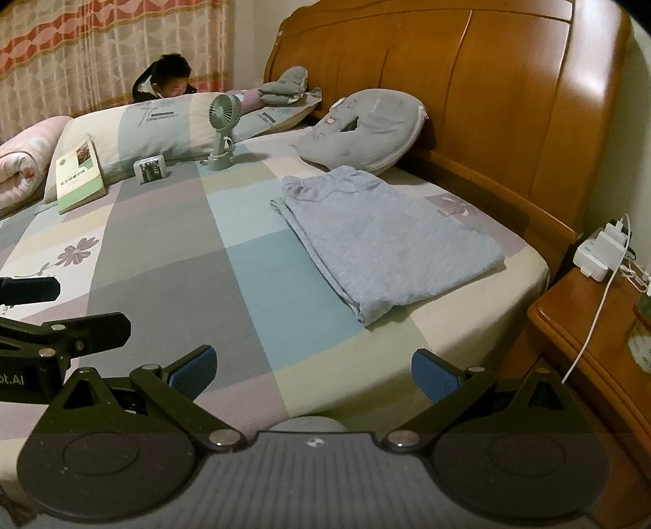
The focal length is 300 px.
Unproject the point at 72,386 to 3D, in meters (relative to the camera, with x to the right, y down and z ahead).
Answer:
(-0.071, 0.031, 0.062)

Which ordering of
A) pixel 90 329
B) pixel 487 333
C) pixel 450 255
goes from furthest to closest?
pixel 450 255 → pixel 487 333 → pixel 90 329

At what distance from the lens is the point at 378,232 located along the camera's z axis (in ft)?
1.387

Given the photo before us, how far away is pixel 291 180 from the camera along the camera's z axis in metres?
0.549

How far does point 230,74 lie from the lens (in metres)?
2.055

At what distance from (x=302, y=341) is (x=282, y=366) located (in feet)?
0.119

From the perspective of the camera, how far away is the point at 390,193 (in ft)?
1.627

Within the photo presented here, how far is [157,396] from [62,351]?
5.2 cm

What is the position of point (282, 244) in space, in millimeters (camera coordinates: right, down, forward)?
(-52, -54, 448)

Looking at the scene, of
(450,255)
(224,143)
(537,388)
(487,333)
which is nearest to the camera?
(537,388)

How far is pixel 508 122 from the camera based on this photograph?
0.433 m

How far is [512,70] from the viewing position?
1.265 feet

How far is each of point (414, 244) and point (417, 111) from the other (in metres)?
0.369

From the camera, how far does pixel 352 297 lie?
31.8cm

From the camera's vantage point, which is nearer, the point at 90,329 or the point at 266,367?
the point at 90,329

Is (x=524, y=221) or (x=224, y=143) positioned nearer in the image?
(x=524, y=221)

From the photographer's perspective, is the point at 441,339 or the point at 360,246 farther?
the point at 360,246

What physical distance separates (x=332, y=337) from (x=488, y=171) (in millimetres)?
475

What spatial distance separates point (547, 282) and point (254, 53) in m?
2.713

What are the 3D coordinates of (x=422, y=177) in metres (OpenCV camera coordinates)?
(0.260, -0.255, 0.687)

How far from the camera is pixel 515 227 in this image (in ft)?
1.602

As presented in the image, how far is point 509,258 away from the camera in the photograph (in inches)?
16.38

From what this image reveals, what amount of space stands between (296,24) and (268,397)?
5.505 feet
